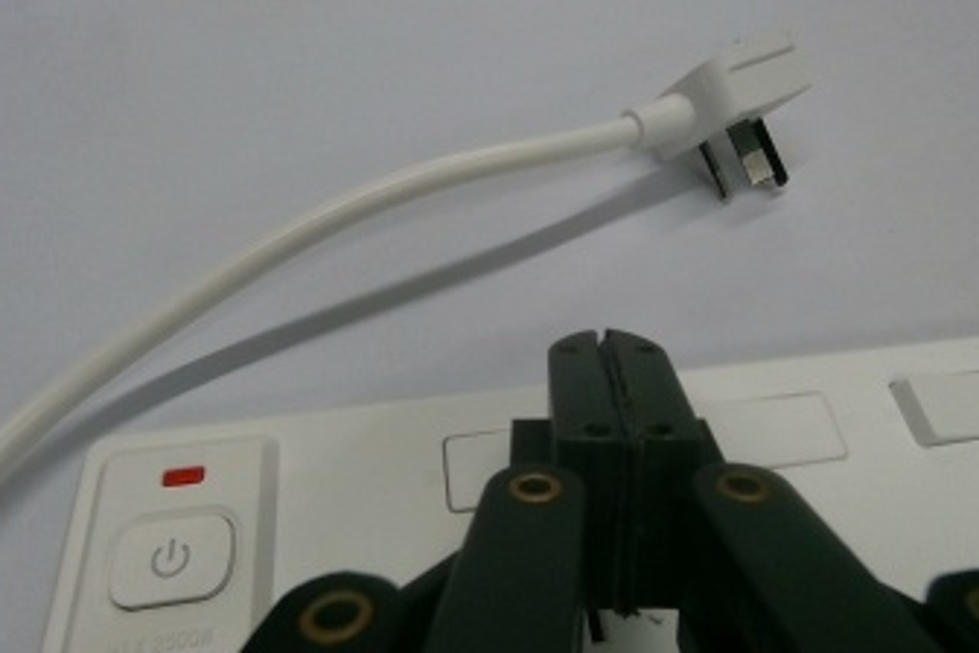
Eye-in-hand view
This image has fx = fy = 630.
Operator: Scanning the photo from the right edge inward, does the power button at <173, 558> show up later than the plug at <718, 103>?
A) no
B) yes
Robot: B)
Operator: Suppose a depth-based mist overlay is applied to the picture. Which of the plug at <718, 103> or the power button at <173, 558> would be hidden more by the mist?
A) the plug
B) the power button
Robot: A)
Operator: Looking from the bottom of the picture upward, is the plug at <718, 103> seen earlier than the power button at <173, 558>?
A) yes
B) no
Robot: B)
Operator: Rotate this image 180 degrees: would the power button at <173, 558> then appear lower than the plug at <718, 103>?
A) yes
B) no
Robot: B)
Operator: Would a robot be mistaken if it reported that the plug at <718, 103> appears left of the power button at <173, 558> in the camera image?
A) yes
B) no
Robot: A)
